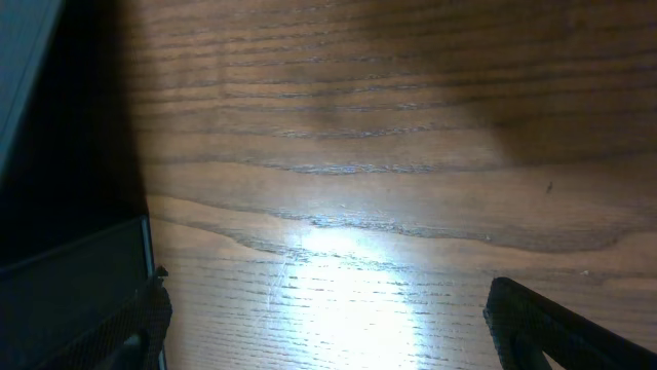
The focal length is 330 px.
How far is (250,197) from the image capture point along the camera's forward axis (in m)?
0.173

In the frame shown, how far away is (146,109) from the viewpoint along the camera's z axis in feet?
0.584

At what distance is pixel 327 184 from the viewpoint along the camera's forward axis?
0.526 feet

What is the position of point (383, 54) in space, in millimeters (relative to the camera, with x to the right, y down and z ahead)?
(25, -55, 142)

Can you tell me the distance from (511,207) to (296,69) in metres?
0.112

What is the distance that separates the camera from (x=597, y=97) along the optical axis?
0.410 ft

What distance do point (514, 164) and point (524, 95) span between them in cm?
2.8

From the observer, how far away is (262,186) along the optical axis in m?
0.170

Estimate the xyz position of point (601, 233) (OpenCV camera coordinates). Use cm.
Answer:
(11.2, 2.0, 13.4)

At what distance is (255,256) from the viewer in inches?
7.09

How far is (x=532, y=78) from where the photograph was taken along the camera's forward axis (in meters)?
0.129

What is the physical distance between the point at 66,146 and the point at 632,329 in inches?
11.91

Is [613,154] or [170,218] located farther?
[170,218]

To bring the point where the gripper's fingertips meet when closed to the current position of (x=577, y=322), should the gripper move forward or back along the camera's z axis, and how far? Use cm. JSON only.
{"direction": "back", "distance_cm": 2.7}

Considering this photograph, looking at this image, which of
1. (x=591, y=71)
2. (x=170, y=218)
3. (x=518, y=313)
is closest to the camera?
(x=518, y=313)

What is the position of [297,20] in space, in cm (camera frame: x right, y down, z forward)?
(-1.3, -7.3, 14.8)

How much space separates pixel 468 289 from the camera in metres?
0.153

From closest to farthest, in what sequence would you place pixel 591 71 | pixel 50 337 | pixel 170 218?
pixel 591 71
pixel 50 337
pixel 170 218

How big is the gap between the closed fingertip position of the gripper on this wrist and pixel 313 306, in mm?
88

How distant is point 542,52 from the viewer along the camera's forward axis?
0.127m

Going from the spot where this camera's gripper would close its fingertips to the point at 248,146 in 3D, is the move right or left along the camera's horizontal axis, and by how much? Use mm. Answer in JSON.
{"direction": "left", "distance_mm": 38}

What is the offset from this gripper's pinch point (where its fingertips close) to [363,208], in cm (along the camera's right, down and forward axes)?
(1.8, -2.3, 6.3)

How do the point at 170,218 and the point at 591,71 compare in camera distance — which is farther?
the point at 170,218

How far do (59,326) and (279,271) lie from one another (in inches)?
3.98

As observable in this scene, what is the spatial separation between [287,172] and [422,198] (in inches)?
2.56

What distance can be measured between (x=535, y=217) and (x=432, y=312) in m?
0.064
